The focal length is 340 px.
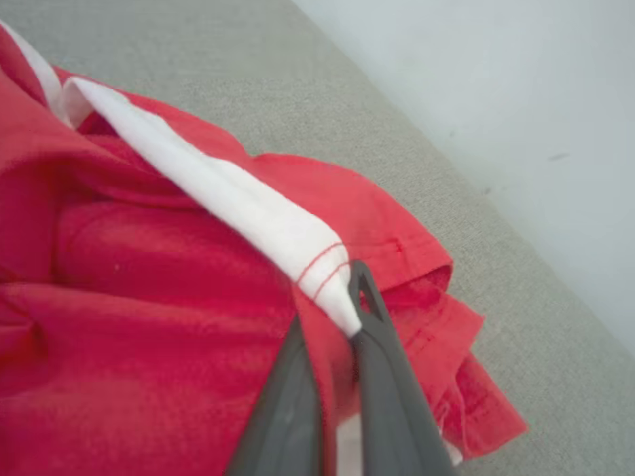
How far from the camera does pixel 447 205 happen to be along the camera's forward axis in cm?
23.4

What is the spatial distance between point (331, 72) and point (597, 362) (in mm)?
296

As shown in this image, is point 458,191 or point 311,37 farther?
point 311,37

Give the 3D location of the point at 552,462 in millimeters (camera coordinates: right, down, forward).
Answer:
(115, 111, 150)

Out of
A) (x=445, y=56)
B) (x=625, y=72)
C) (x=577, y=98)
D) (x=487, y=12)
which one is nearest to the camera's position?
(x=625, y=72)

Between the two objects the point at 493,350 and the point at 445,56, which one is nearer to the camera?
the point at 493,350

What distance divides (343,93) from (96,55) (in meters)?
0.167

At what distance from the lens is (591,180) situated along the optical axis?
310mm

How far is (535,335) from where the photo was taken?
7.54 inches

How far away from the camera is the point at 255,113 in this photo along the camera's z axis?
0.221m

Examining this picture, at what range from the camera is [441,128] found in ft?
1.427

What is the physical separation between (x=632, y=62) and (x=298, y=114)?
296 millimetres

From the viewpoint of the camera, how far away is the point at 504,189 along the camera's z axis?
392 mm

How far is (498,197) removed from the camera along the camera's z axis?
403 millimetres

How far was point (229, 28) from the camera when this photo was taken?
270mm

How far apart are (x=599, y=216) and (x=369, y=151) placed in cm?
27.3

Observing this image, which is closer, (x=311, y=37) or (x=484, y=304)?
(x=484, y=304)

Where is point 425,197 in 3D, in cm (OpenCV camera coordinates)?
(7.6, -2.9, 22.8)

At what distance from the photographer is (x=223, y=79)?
23.1 cm

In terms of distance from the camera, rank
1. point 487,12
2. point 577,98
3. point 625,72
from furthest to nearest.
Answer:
point 487,12 → point 577,98 → point 625,72

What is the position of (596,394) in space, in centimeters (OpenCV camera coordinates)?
(16.8, 9.5, 18.1)

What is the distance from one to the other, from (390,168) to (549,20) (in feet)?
0.807

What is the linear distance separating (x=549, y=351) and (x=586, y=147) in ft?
0.779
